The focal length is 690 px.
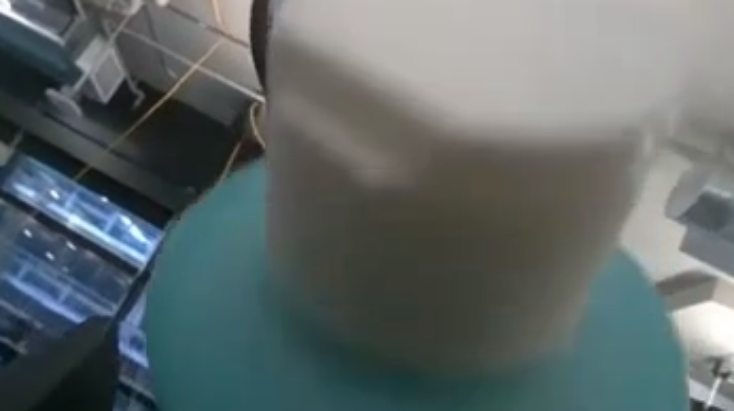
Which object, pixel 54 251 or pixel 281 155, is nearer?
pixel 281 155

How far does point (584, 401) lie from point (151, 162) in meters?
4.791

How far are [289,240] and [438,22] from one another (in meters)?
0.022

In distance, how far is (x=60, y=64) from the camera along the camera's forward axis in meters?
4.327

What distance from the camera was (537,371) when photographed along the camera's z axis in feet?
0.216

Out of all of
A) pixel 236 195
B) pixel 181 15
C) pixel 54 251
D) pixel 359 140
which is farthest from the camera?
pixel 54 251

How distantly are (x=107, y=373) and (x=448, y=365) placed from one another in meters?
0.054

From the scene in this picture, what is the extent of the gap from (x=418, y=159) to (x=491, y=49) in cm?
1.2

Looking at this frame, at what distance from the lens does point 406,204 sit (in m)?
0.052

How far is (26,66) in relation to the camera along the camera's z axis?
4608 mm

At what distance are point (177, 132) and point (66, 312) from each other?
1.442 meters

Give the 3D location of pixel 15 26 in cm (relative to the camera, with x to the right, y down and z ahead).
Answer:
(-230.6, -118.9, 423.2)

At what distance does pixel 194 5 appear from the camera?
3644 millimetres

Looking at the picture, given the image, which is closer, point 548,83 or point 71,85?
point 548,83

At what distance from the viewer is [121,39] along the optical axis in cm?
432.5

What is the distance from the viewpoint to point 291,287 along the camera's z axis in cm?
6.4

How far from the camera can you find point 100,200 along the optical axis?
450.9cm

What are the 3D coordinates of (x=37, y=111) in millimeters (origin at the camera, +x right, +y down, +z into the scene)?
(-2313, -669, 4538)

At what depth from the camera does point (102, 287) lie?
437.4 centimetres

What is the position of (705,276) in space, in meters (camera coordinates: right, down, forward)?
(1.698, 0.366, 3.821)

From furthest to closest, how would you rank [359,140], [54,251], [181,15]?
[54,251]
[181,15]
[359,140]

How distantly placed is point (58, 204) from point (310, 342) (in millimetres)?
4860
